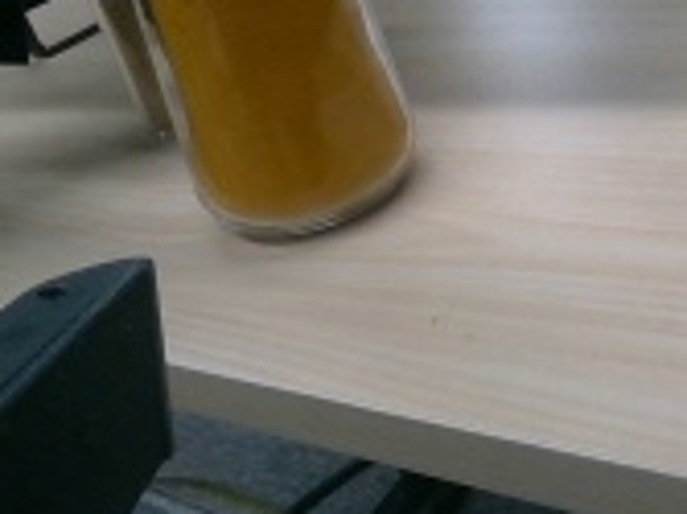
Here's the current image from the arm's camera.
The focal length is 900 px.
Prompt: Which object, the spot at pixel (475, 331) or the spot at pixel (335, 113), has more distance to the camera?
A: the spot at pixel (335, 113) B: the spot at pixel (475, 331)
Response: A: the spot at pixel (335, 113)

Prompt: What's the range from the camera to the spot at pixel (594, 67)?
A: 74.8 cm B: 16.2 cm C: 34.8 cm
Response: C: 34.8 cm

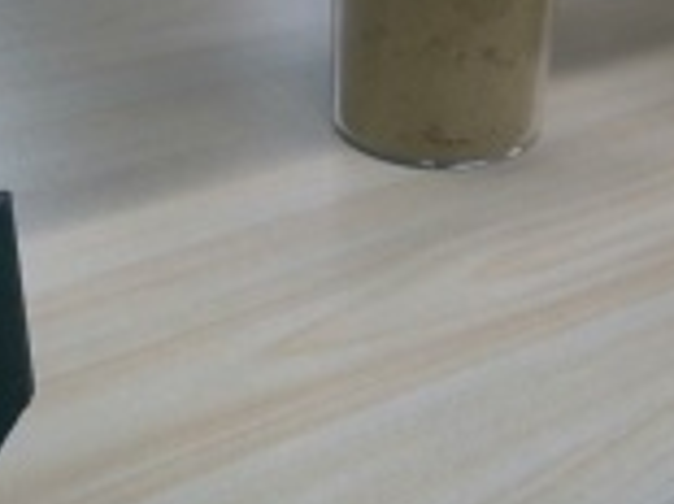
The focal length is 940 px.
Prompt: Which object, the spot at pixel (441, 341) or the spot at pixel (263, 49), has more distance to the camera?
A: the spot at pixel (441, 341) B: the spot at pixel (263, 49)
Response: B: the spot at pixel (263, 49)

Prompt: What's the range from the camera to the spot at pixel (263, 97)?
A: 27.3 cm B: 59.6 cm
Response: A: 27.3 cm

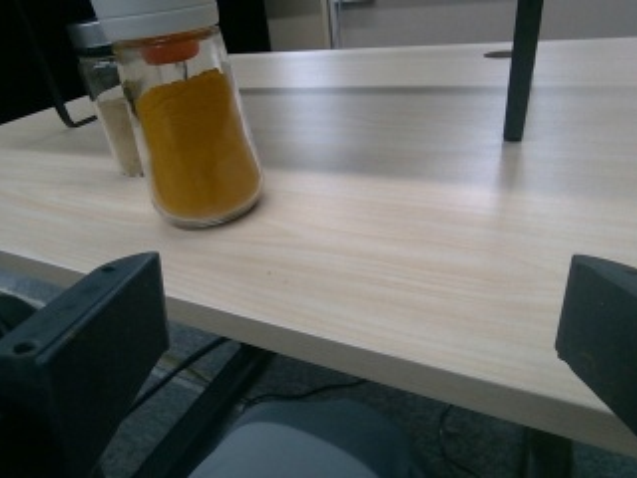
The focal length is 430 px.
Prompt: Which object, the spot at pixel (582, 212) or the spot at pixel (361, 289), has more distance to the camera?
A: the spot at pixel (361, 289) B: the spot at pixel (582, 212)
Response: B: the spot at pixel (582, 212)

Prompt: What's the range from the camera to the spot at pixel (223, 222)?
A: 28.4 cm B: 40.8 cm
Response: A: 28.4 cm

